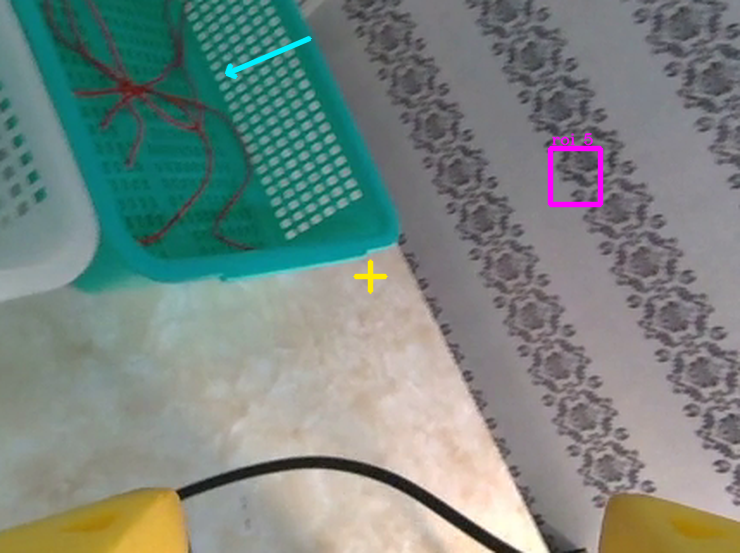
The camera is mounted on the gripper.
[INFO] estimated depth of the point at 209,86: 60.1 cm.
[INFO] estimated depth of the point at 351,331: 61.2 cm.
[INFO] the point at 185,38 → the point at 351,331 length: 30.1 cm.
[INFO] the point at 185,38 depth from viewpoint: 60.9 cm.
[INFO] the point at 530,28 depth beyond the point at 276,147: 10.8 cm.
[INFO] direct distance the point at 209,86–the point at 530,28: 33.0 cm.
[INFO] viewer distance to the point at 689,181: 62.5 cm.
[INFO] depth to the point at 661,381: 66.5 cm.
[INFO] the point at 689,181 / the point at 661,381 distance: 19.8 cm.
